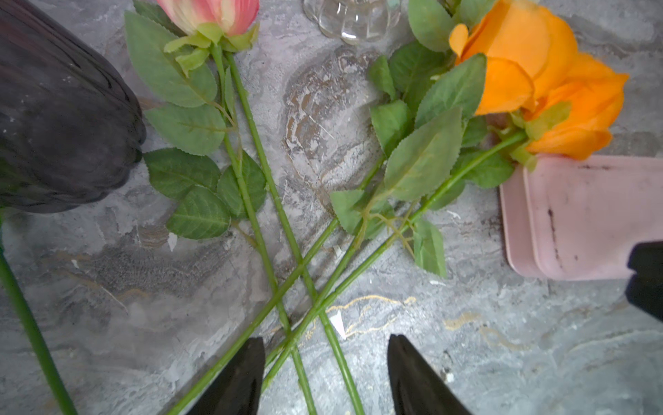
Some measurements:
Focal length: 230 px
In a straight line, how far is the pink box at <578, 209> from the fingertips? Roughly is fine.
approximately 0.21 metres
fingertips—the orange rose at <592, 87> distance? Roughly is fine.
approximately 0.22 metres
The green stem at <351, 386>: how far in front of the fingers, along the direction the hand points? Roughly is fine.
approximately 0.03 metres
